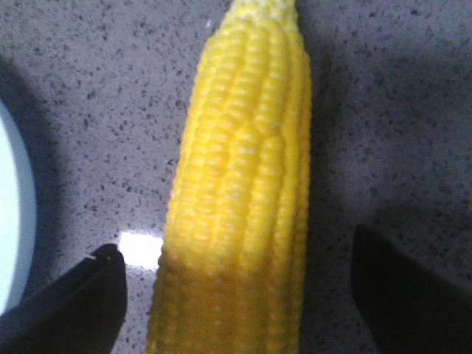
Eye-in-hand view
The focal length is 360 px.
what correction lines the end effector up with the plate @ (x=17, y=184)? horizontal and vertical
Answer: 4 inches to the left and 0 inches up, then it's aligned.
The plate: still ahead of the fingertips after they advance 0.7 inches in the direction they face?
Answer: yes
